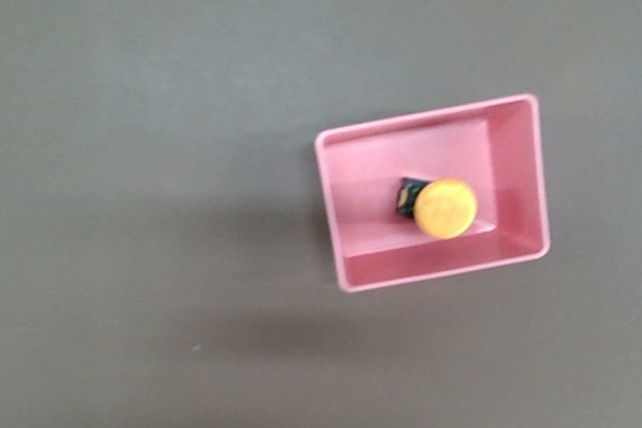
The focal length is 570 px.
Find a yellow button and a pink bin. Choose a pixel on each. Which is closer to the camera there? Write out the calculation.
Yellow button: at (444, 205), depth: about 36.3 cm
Pink bin: at (484, 143), depth: about 43.3 cm
Comparison: 36.3 < 43.3
Closer: yellow button
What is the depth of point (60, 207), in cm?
43.8
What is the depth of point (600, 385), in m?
0.48
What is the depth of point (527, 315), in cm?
46.5
